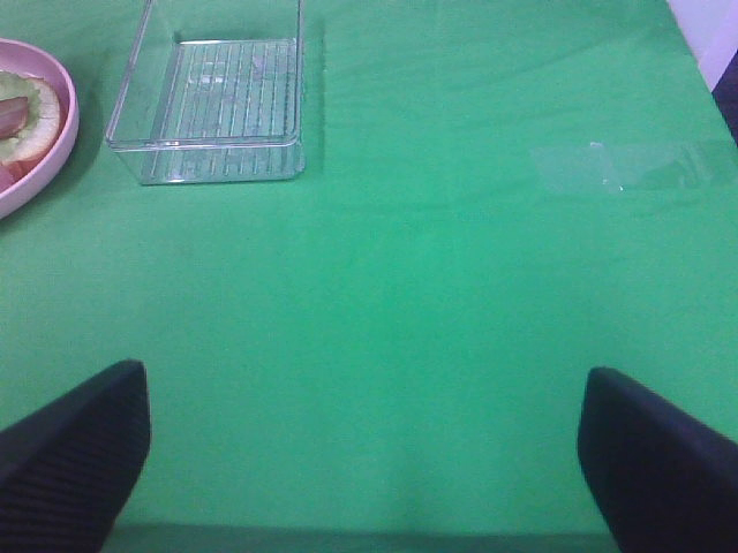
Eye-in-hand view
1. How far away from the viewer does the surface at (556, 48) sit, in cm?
roughly 51.6 cm
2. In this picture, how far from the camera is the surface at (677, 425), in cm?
roughly 9.4 cm
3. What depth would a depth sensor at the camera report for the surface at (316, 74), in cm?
roughly 50.3 cm
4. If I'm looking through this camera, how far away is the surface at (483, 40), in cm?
roughly 52.4 cm
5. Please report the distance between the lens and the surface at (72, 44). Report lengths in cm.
roughly 53.0 cm
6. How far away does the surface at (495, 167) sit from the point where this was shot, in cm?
roughly 43.7 cm
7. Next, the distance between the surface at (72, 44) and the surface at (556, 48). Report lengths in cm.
roughly 43.6 cm
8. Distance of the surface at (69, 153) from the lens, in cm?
roughly 45.3 cm
